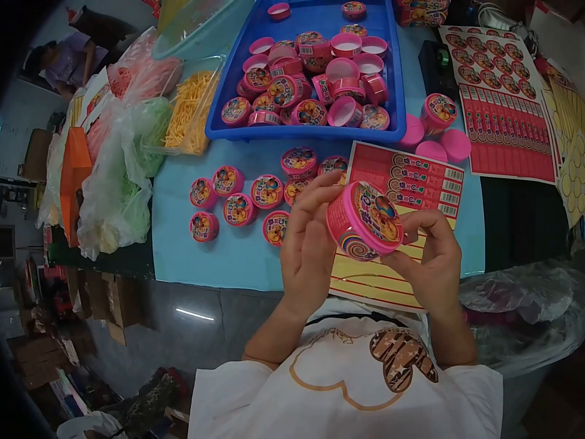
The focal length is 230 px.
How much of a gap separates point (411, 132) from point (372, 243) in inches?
12.17

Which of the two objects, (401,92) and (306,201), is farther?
(401,92)

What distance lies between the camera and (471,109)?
0.314 metres

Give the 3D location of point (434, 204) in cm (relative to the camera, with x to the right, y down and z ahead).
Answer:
(24.7, -2.9, 33.6)

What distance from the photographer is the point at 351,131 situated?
35.7 cm

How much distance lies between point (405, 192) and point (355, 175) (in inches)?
3.74

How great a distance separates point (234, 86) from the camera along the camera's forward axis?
1.423 feet

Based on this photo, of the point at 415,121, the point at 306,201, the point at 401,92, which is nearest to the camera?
the point at 306,201

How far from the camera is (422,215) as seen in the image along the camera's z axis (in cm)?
17.4

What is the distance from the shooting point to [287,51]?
392 mm

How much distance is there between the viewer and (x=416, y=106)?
36.9 cm

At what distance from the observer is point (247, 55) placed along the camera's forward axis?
433mm

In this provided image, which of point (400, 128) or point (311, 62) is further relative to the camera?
point (311, 62)

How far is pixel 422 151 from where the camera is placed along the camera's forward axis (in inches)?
13.34

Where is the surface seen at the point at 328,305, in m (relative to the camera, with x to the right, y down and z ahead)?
(0.065, 0.161, 0.398)

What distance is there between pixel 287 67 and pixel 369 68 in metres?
0.180

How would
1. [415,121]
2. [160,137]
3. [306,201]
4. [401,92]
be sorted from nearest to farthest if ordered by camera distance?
[306,201]
[401,92]
[415,121]
[160,137]

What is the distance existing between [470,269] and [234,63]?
2.185ft

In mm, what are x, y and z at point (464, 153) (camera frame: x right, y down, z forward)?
(319, -130, 319)

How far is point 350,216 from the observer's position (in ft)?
0.504

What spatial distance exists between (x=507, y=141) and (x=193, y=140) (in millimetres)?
700

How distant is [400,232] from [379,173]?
21.7cm

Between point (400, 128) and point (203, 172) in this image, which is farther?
point (203, 172)
